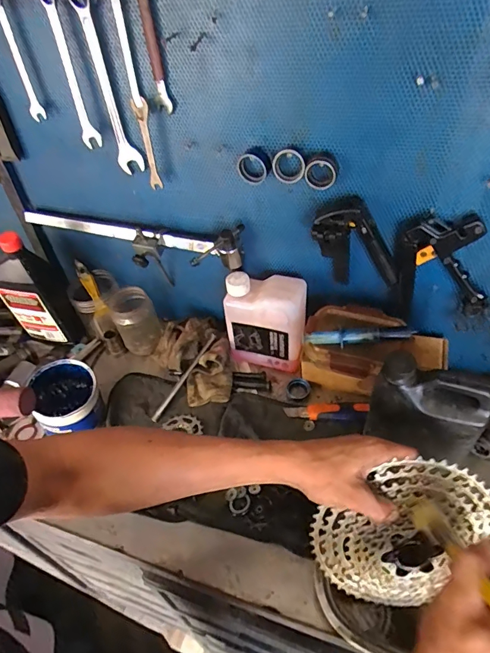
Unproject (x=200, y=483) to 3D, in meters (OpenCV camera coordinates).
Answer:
(-0.043, 0.153, 0.406)

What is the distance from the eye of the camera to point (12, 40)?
0.55 metres

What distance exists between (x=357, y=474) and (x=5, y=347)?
2.238 ft

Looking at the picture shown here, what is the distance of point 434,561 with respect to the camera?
17.12 inches

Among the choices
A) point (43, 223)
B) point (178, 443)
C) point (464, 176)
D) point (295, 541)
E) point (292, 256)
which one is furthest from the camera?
point (43, 223)

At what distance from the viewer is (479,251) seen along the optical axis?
1.757ft

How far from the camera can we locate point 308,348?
1.973 ft

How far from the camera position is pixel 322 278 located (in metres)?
0.64

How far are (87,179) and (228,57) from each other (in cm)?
29.1

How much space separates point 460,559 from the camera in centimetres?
35.3

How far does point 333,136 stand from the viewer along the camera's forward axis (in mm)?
492

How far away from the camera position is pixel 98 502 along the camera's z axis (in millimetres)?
386

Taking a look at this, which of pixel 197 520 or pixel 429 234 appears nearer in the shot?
pixel 429 234

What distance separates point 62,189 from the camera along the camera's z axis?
686mm

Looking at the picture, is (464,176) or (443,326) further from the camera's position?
(443,326)

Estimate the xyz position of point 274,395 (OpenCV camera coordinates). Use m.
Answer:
(0.049, 0.115, 0.699)

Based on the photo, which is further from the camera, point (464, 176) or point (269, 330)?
point (269, 330)

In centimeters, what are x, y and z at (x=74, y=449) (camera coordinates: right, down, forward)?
(-15.5, 11.2, 37.9)

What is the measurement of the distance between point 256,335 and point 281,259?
13.1 cm

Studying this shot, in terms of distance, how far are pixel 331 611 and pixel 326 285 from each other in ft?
1.39

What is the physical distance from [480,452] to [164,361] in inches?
20.03

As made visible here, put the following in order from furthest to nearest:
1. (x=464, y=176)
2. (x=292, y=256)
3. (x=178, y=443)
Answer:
(x=292, y=256), (x=464, y=176), (x=178, y=443)

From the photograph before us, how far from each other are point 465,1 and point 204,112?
29.3cm
